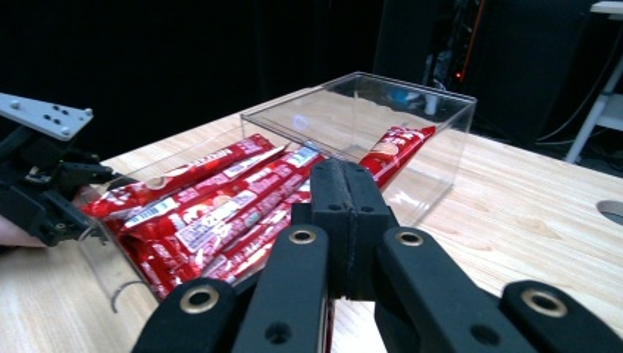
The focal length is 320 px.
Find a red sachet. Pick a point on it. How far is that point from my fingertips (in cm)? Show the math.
Where the fingertips would meet: pixel (336, 194), depth: about 11.2 cm
Red sachet: pixel (131, 196), depth: about 21.4 cm
Ahead = object depth - fingertip depth = 21.4 - 11.2 = 10.2 cm
Right of the fingertips: about -13.0 cm
Down from the fingertips: about 0.7 cm
Straight-line distance = sqrt(ahead^2 + right^2 + down^2) = sqrt(10.2^2 + (-13.0)^2 + 0.7^2) = 16.5 cm
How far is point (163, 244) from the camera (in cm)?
17.8
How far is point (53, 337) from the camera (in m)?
0.240
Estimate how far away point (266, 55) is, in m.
1.384
